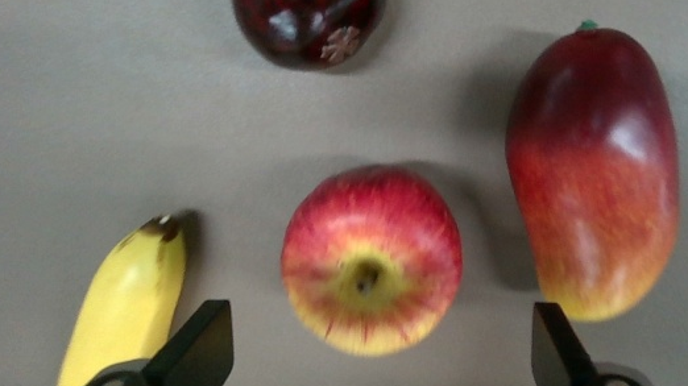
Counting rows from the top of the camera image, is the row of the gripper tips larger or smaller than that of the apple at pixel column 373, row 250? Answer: The row number is larger for the gripper tips.
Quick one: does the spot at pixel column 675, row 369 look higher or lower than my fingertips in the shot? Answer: The spot at pixel column 675, row 369 is lower in the shot.
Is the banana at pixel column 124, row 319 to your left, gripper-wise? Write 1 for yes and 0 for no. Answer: 1
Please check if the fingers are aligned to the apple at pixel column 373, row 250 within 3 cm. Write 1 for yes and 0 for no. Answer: 1
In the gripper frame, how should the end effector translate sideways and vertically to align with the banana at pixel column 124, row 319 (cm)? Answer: Go 11.7 cm left and 2.3 cm down.
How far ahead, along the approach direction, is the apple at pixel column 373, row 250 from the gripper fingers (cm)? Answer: 2.3 cm ahead.
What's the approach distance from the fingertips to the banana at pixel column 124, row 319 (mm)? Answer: 56 mm in the pointing direction.
